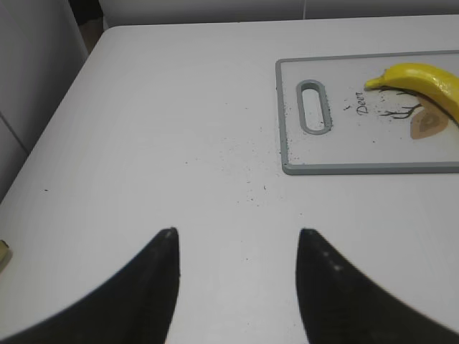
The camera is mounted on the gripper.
### Looking through the gripper camera, what's the vertical distance between the gripper's aim line and the plastic banana located at column 424, row 79, in cm? No need to be exact.
Up by 1 centimeter.

### Looking at this frame, should the TCP go left to align with the cutting board located at column 354, row 137? (yes/no)
No.

### Camera distance of the cutting board located at column 354, row 137, in cm? No need to be exact.
44 centimeters.

### How far must you still advance to be level with the plastic banana located at column 424, row 79, in cm? No need to be exact.
36 centimeters.

### In this wrist-cam shot, is the plastic banana located at column 424, row 79 on the left or the right side of the fingers?
Right.

